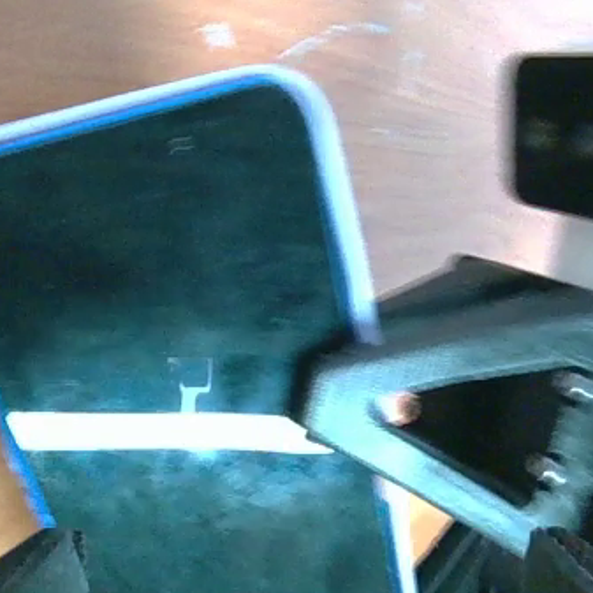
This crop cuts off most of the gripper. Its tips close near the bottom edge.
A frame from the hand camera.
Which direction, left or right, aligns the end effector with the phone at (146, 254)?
left
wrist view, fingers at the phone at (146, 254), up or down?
up
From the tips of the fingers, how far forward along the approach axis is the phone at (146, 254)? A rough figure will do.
44 millimeters
